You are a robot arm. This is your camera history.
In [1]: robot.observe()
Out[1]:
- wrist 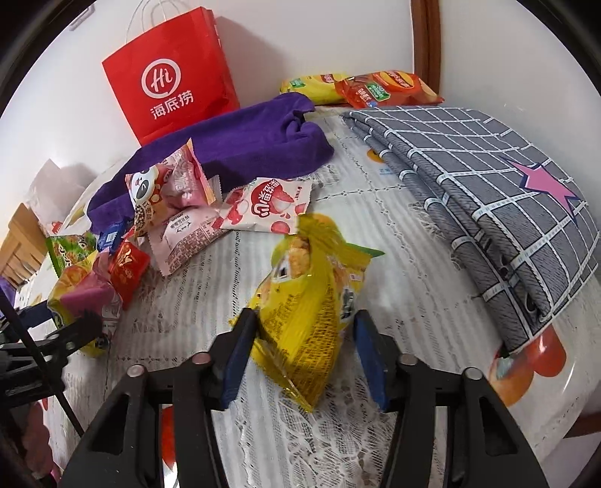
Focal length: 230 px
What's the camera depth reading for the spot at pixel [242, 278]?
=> The camera is 155 mm from the spot at pixel [242, 278].
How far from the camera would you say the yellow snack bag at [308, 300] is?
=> Depth: 82 mm.
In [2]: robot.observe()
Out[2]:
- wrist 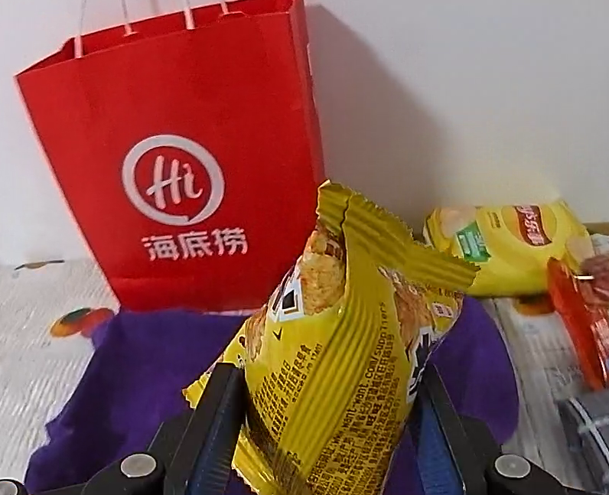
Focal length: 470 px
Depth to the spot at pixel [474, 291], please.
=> 405 mm.
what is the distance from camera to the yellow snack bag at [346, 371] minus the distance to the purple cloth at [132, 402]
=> Around -280 mm, I think.
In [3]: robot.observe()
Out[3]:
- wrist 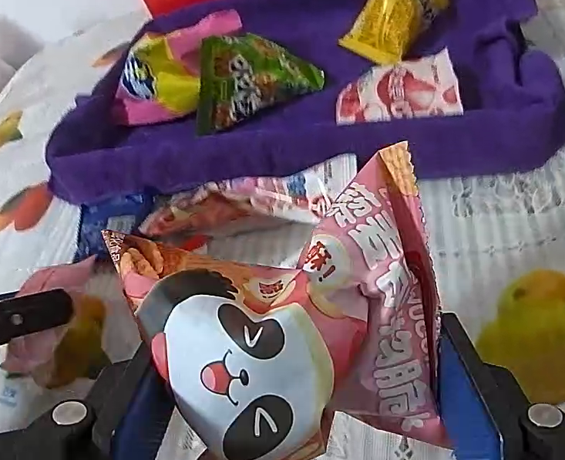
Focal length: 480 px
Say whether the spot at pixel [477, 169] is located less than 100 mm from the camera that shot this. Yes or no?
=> No.
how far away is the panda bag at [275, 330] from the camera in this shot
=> Roughly 89 mm from the viewpoint.
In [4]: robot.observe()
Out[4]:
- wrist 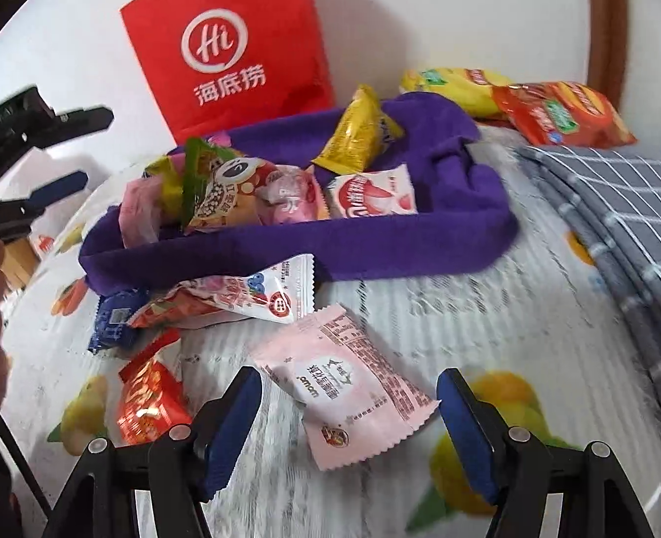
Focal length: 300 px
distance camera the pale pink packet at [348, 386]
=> 103 mm.
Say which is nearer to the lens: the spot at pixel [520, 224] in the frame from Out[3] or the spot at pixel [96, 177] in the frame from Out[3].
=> The spot at pixel [520, 224] in the frame from Out[3].
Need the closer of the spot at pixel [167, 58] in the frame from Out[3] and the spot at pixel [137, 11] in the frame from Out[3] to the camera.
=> The spot at pixel [167, 58] in the frame from Out[3] is closer to the camera.
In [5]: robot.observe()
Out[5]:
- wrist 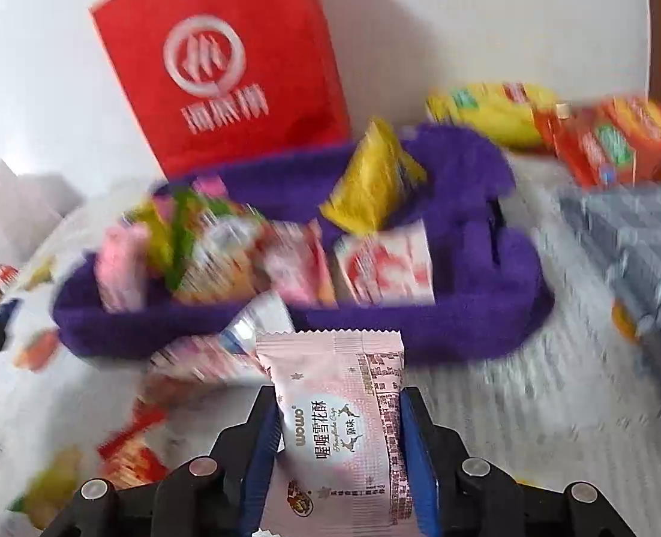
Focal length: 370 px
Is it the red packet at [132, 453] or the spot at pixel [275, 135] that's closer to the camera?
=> The red packet at [132, 453] is closer to the camera.
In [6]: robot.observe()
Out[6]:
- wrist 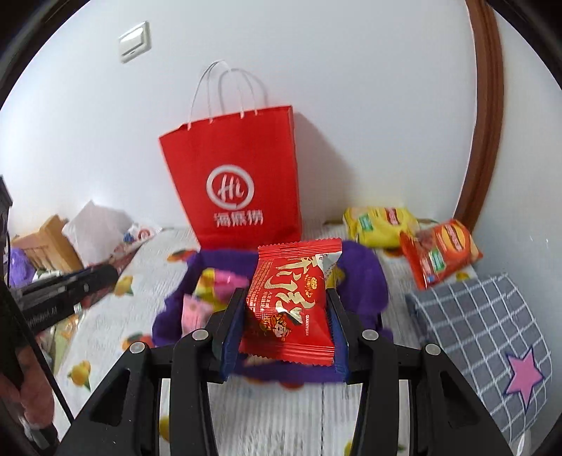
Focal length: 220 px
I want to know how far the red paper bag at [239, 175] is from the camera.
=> It's about 336 mm away.
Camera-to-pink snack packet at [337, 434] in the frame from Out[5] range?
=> About 98 mm.
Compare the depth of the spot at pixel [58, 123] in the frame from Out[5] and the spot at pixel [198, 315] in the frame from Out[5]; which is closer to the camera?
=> Pretty sure it's the spot at pixel [198, 315] in the frame from Out[5].
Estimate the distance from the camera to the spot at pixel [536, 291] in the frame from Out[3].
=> The camera is 182 mm from the spot at pixel [536, 291] in the frame from Out[3].
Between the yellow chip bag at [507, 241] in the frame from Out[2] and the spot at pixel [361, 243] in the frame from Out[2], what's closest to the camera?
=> The closer one is the spot at pixel [361, 243] in the frame from Out[2].
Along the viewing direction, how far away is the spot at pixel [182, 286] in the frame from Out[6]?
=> Approximately 342 mm.
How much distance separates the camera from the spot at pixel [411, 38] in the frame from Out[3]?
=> I'd say 301 mm.
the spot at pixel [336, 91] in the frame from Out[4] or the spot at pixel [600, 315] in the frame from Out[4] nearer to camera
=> The spot at pixel [600, 315] in the frame from Out[4].
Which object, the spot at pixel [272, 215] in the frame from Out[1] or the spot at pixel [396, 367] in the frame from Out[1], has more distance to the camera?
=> I'd go with the spot at pixel [272, 215] in the frame from Out[1].
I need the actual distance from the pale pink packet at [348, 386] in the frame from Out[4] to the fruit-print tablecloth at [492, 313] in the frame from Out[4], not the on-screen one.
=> About 85 mm apart.
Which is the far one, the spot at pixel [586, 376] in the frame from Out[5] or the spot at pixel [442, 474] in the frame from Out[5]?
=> the spot at pixel [586, 376] in the frame from Out[5]
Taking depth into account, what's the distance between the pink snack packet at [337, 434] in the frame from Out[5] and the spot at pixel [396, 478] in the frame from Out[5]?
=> It comes to 22 mm.
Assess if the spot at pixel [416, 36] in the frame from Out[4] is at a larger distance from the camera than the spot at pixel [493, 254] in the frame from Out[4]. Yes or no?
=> Yes.
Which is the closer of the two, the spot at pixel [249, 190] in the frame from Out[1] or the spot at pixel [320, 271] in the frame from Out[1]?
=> The spot at pixel [320, 271] in the frame from Out[1] is the nearer one.
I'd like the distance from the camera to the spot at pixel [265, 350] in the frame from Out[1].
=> Its depth is about 98 mm.
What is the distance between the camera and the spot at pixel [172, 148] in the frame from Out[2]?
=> The camera is 340 mm from the spot at pixel [172, 148] in the frame from Out[2].
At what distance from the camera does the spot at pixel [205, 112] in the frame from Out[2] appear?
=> Looks like 322 mm.
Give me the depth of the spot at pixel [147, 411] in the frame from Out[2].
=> Approximately 360 mm.
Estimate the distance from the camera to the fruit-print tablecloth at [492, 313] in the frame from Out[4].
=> Somewhere near 137 mm.
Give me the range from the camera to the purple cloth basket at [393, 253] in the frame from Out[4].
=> Roughly 154 mm from the viewpoint.
